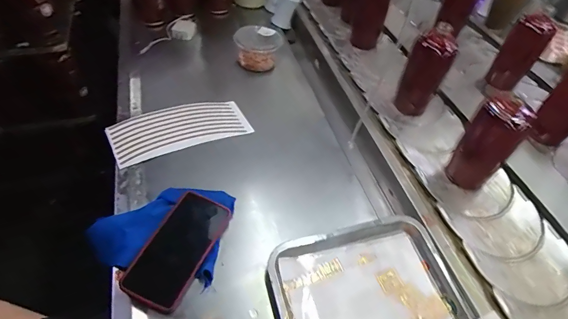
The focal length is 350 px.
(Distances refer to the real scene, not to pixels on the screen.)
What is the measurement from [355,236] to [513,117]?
307 millimetres

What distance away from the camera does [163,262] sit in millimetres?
478

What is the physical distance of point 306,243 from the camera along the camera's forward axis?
0.524 meters

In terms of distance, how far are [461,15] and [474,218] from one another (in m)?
0.610

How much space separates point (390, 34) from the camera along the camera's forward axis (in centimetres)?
99.6

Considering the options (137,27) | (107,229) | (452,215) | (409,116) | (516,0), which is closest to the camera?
(107,229)

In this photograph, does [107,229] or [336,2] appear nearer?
[107,229]

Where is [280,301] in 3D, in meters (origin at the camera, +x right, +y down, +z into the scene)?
(-0.005, 0.192, 0.467)

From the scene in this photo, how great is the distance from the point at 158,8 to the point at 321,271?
2.475ft

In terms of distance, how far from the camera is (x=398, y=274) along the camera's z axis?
0.514 meters

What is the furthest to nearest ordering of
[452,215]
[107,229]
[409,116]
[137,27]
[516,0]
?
[516,0] → [137,27] → [409,116] → [452,215] → [107,229]

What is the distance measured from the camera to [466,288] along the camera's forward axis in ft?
1.619

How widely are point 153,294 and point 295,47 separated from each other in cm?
74.2

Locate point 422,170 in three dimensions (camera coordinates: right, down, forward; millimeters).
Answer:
(261, 21, 646)

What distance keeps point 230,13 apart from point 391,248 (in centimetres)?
81.7

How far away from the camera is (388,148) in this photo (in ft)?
2.176

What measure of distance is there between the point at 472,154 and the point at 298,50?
57.2cm

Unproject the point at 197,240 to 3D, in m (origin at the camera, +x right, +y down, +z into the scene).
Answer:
(-0.125, 0.118, 0.504)

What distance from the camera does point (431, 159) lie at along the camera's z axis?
26.06 inches

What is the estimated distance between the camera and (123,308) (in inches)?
17.94

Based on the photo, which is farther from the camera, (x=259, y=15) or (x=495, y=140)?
(x=259, y=15)

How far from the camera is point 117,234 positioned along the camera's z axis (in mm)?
508
